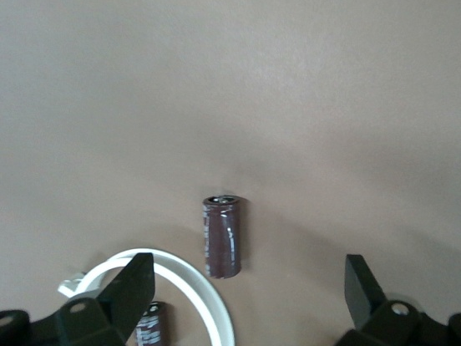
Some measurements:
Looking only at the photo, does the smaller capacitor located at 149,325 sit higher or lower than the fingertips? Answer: lower
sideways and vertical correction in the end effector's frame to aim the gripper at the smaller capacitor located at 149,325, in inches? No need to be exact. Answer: left 4, down 4
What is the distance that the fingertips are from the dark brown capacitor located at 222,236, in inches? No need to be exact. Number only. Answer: 4
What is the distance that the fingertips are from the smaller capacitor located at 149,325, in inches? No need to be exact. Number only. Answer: 7
